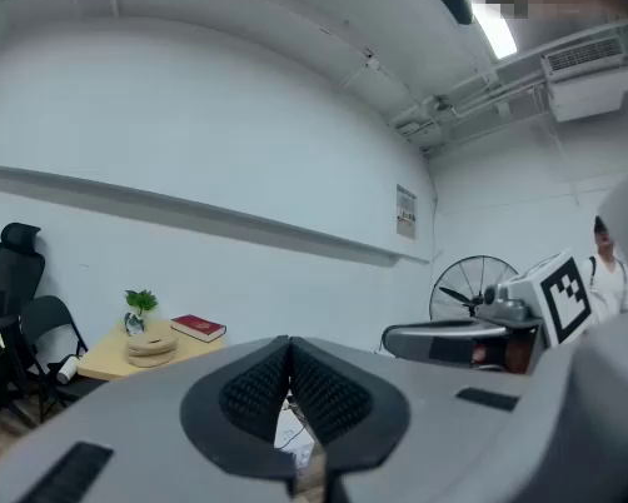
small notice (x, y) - 407,210
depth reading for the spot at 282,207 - 1.25m
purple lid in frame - false
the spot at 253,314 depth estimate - 1.28m
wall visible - true
